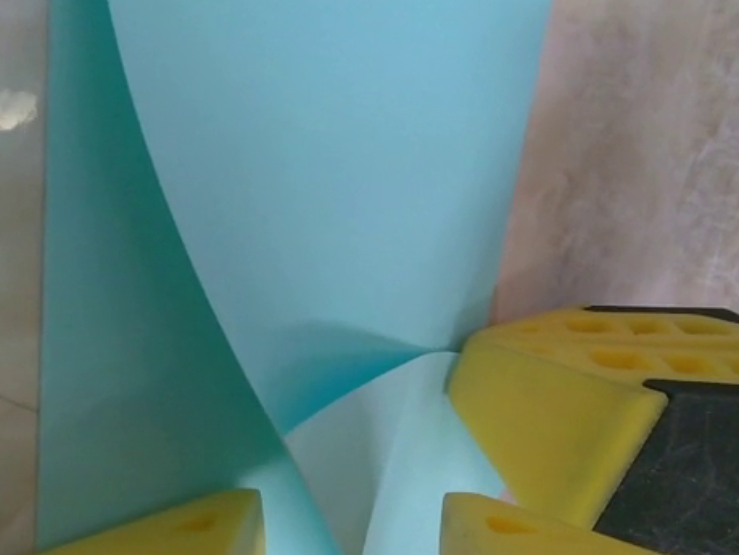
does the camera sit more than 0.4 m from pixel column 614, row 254 no
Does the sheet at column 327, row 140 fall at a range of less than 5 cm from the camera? no
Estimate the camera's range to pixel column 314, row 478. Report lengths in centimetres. 10.6 cm
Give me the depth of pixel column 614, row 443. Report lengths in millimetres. 94 mm
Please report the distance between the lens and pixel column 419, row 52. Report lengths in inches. 4.0 in
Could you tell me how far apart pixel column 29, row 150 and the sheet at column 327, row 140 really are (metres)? 0.041 m
